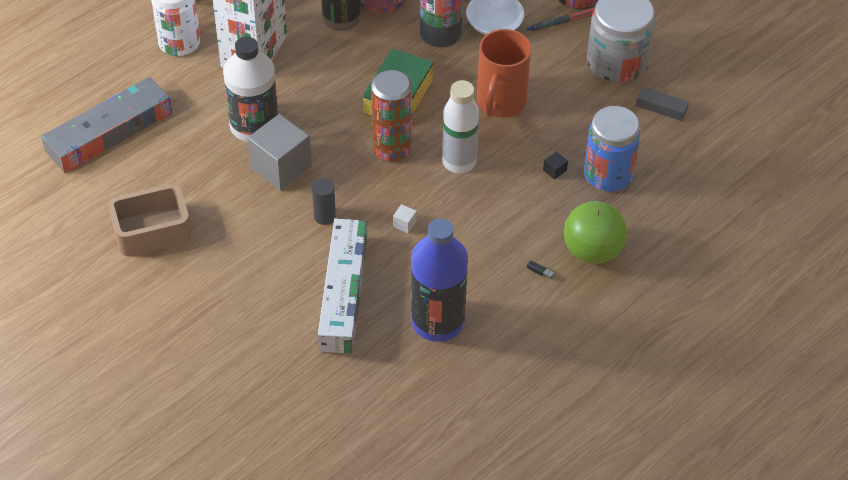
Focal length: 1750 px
(1) How far off is the plug seen at (540, 269) from whoever took this picture? Answer in a sentence.
Solution: By my estimate, the plug seen at (540, 269) is 2.26 metres from the camera.
(2) Estimate the camera's range to the bowl seen at (494, 15). Answer in a sentence.
Solution: Looking through the camera, the bowl seen at (494, 15) is about 2.54 metres away.
(3) Compute the norm of the vector from the block seen at (279, 152) to pixel (270, 375). Answer in a sentence.
Solution: Pixel (270, 375) lies at a distance from the block seen at (279, 152) of about 0.31 metres.
(4) Pixel (193, 131) — depth? Answer in a sentence.
Solution: The camera sees pixel (193, 131) at a depth of 2.41 metres.
(5) How far do you reckon the bowl seen at (494, 15) is from the mug seen at (503, 73)? Answer in a sentence.
Solution: The mug seen at (503, 73) lies at a distance from the bowl seen at (494, 15) of about 0.21 metres.
